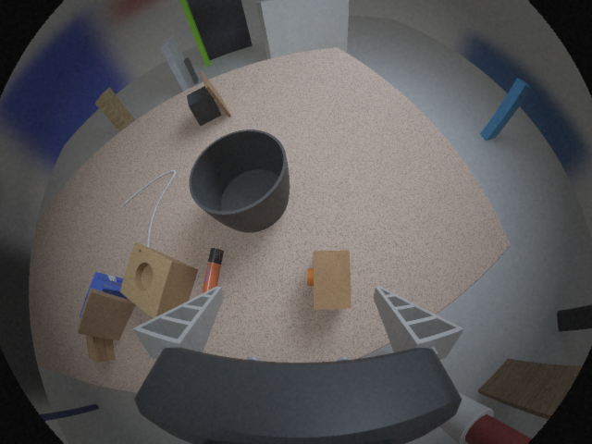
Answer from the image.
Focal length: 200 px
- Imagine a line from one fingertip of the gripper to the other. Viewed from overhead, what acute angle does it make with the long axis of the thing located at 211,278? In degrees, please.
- 83 degrees
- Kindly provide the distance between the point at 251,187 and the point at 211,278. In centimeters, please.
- 16.2 centimetres
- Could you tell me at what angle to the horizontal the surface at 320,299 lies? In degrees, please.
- 0 degrees
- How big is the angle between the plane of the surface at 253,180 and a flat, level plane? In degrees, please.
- 0 degrees
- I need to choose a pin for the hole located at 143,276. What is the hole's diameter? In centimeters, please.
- 4.1 centimetres
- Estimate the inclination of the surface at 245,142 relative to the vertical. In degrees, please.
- 2 degrees
